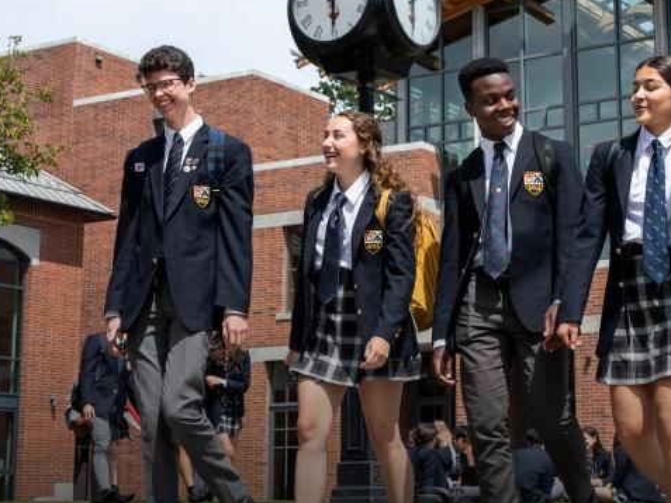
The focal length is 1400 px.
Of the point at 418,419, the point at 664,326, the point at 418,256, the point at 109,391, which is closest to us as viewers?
the point at 664,326

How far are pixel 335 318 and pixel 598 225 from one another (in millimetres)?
1244

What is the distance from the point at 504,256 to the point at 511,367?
1.58 ft

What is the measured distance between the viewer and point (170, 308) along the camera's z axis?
19.4 feet

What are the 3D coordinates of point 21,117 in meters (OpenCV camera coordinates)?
(-5.63, -2.42, 25.58)

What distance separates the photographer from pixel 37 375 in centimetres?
3344

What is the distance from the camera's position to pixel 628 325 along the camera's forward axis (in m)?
5.56

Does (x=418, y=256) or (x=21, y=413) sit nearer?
(x=418, y=256)

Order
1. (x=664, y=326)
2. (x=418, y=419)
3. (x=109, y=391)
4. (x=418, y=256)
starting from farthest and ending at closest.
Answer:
(x=418, y=419) → (x=109, y=391) → (x=418, y=256) → (x=664, y=326)

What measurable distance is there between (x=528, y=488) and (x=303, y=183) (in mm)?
16236

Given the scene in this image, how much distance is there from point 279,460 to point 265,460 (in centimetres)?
41

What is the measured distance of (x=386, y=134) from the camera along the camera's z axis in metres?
39.7

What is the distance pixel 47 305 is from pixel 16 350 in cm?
129

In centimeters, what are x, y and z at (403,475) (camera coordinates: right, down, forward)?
(30, 100, 628)

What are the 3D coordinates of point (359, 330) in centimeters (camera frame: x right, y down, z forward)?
(11, 35, 622)

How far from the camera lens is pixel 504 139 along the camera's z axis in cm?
629

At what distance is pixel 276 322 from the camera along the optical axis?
31.0 m

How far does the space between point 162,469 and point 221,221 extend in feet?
3.52

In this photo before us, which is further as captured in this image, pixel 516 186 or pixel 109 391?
pixel 109 391

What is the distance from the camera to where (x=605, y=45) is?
32488 mm

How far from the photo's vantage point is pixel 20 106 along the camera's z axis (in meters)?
26.0

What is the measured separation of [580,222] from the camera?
5.93 meters

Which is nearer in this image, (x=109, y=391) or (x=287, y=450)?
(x=109, y=391)
